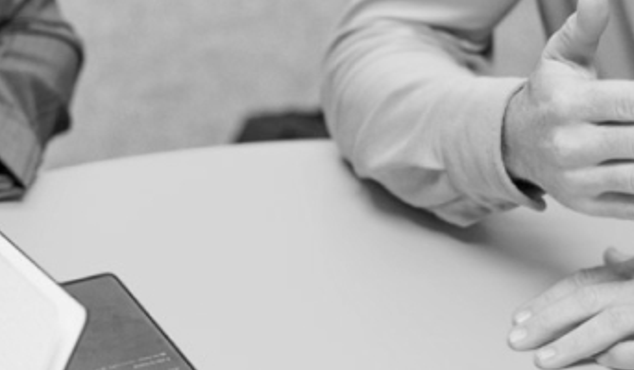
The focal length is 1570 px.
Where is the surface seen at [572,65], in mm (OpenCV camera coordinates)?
(185, -87, 1139)

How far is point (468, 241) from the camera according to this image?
1261mm

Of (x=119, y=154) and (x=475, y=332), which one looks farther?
(x=119, y=154)

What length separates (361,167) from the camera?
1.33 metres

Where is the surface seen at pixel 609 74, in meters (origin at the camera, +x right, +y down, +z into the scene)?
(0.27, -0.10, 1.47)

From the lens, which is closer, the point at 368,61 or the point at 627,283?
the point at 627,283

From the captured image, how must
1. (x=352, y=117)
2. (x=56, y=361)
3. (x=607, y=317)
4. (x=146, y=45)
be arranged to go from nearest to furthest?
(x=56, y=361), (x=607, y=317), (x=352, y=117), (x=146, y=45)

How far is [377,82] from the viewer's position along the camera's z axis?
134cm

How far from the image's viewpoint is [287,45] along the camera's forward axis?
8.73ft

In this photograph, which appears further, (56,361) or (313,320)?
(313,320)

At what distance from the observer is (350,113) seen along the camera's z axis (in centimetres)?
137

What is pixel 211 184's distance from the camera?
1.35 metres

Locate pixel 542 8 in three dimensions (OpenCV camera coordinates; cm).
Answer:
(22, -17, 151)

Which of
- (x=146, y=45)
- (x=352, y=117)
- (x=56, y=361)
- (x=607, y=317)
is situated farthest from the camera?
(x=146, y=45)

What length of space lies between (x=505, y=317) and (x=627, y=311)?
10 cm

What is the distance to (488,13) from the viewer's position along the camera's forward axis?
4.78 ft

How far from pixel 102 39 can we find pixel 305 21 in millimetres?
345

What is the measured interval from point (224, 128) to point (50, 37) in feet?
3.77

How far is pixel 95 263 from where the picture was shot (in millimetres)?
1220

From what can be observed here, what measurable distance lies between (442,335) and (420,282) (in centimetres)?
8

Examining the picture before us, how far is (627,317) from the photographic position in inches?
42.8

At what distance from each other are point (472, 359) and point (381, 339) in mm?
67

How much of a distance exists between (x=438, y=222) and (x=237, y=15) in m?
1.39
